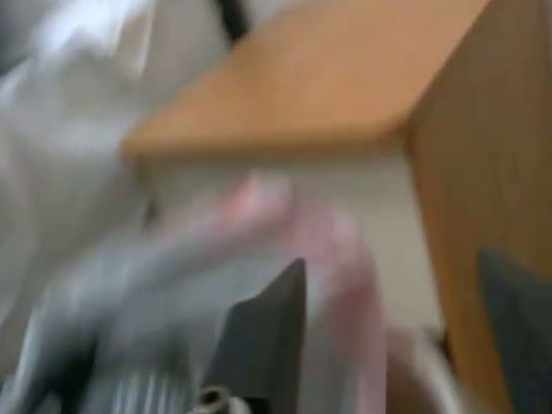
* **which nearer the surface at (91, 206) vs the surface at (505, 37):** the surface at (505, 37)
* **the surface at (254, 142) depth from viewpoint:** 0.440 metres
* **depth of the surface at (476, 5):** 0.441 metres
